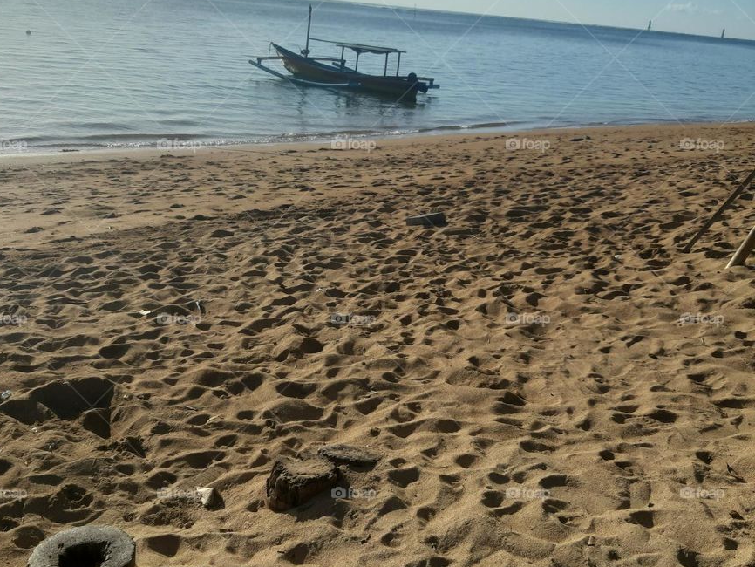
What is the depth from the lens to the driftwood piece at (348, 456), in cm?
455.5
